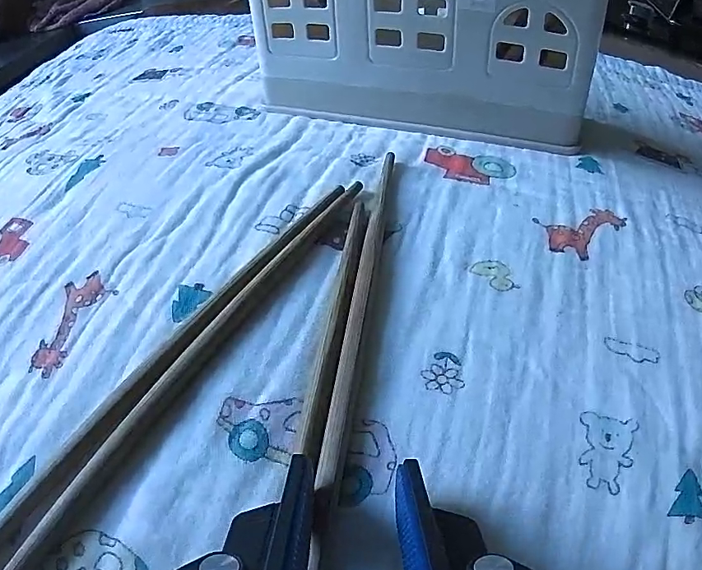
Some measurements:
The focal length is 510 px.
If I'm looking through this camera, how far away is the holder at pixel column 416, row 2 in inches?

It's roughly 9 inches from the lens.

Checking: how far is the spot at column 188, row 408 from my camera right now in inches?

6 inches or so.

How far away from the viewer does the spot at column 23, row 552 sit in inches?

Maybe 4 inches.

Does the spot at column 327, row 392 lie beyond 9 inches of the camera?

no

